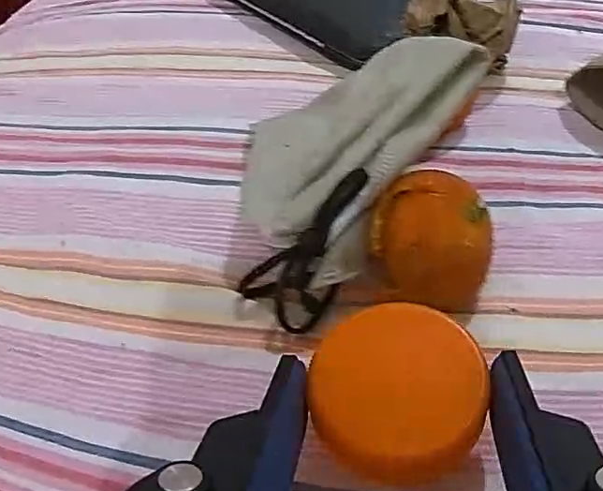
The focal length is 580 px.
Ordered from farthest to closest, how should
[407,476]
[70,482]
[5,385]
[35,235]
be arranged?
[35,235], [5,385], [70,482], [407,476]

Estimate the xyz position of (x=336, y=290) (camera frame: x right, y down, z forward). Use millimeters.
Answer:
(10, 13, 163)

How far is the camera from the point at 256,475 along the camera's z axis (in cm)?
8.1

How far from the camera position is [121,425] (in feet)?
0.472

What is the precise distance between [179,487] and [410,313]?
0.065 metres

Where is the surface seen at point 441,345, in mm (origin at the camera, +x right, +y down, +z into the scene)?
(29, 21, 117)

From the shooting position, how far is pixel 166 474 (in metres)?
0.080

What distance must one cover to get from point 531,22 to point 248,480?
0.267 m

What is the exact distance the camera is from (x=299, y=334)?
0.158 m

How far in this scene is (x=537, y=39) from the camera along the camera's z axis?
0.833 feet

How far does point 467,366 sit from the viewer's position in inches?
4.46

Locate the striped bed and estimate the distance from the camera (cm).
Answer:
[22, 383], 15.5 cm

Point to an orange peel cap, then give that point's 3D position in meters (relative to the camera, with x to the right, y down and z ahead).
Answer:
[397, 393], at (0.019, 0.029, 0.112)

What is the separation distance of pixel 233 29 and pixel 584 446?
26.4 cm

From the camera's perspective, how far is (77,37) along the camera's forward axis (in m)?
0.302

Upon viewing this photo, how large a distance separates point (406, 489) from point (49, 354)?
0.109 metres

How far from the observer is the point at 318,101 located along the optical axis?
18.6 centimetres

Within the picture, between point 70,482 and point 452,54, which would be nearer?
point 70,482
